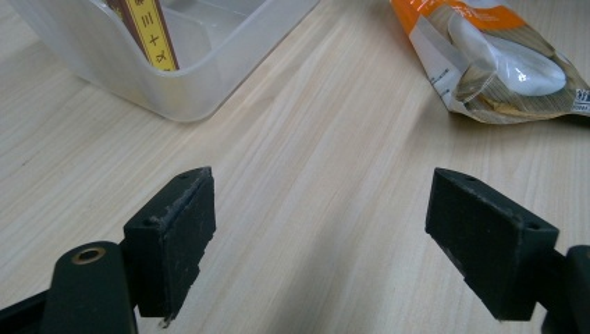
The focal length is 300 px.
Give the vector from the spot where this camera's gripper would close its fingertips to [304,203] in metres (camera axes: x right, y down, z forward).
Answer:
(-0.004, 0.014, 0.065)

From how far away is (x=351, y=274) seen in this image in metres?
0.16

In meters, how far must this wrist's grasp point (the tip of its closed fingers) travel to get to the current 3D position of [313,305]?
0.07

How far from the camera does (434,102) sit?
0.746 feet

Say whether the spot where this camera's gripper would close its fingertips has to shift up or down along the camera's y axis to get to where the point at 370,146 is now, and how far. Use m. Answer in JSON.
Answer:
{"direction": "up", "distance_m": 0.021}

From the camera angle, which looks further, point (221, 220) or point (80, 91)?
point (80, 91)

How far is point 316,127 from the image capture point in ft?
0.69

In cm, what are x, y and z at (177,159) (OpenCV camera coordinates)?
(-7.6, -0.5, 19.4)

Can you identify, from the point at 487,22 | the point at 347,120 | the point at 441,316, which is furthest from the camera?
the point at 487,22

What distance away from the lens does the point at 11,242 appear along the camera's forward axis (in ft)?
0.53

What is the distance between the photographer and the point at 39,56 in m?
0.24

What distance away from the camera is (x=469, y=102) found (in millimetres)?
190

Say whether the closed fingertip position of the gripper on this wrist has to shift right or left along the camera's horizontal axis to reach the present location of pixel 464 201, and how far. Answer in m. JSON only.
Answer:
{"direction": "right", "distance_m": 0.032}

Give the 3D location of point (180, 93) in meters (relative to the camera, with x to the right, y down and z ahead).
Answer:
(-0.067, -0.043, 0.175)

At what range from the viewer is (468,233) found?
0.07 m

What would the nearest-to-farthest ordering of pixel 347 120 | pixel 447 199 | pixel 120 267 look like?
1. pixel 120 267
2. pixel 447 199
3. pixel 347 120

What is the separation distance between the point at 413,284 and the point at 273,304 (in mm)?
72

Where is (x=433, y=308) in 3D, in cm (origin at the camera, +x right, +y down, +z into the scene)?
(6.8, 6.9, 14.8)

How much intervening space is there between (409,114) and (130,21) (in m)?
0.18

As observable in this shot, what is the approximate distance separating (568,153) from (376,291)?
16.9cm

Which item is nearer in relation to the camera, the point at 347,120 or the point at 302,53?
the point at 347,120

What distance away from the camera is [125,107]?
216mm

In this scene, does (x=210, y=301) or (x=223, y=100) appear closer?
(x=210, y=301)

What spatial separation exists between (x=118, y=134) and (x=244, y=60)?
0.10 meters

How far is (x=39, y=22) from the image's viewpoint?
181 millimetres

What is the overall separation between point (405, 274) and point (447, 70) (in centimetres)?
14.6

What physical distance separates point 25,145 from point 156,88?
4.11 inches
